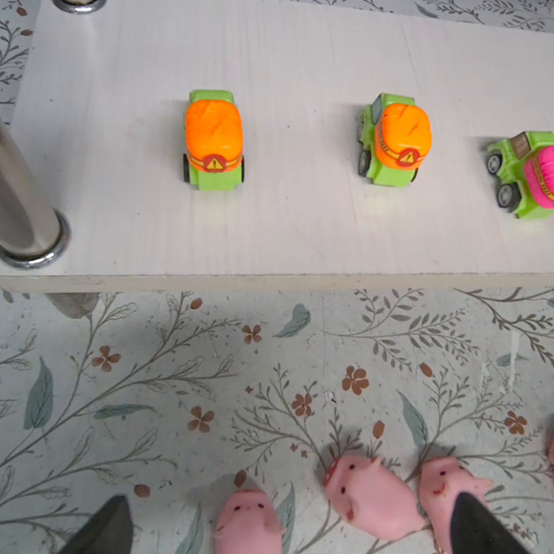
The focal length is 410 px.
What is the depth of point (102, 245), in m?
0.185
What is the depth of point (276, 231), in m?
0.204
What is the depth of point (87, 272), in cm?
17.9
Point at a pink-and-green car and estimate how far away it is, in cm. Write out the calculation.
Pixel: (537, 169)
Edge pixels: (521, 133), (551, 214)
Apparent size = √((551 − 521)² + (214 − 133)²) = 86 px
Physical size ≈ 4.5 cm
Depth = focal length × physical size / apparent size = 410 × 4.5 / 86 = 21.5 cm
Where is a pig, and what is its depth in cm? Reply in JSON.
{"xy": [248, 533], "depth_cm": 18.3}
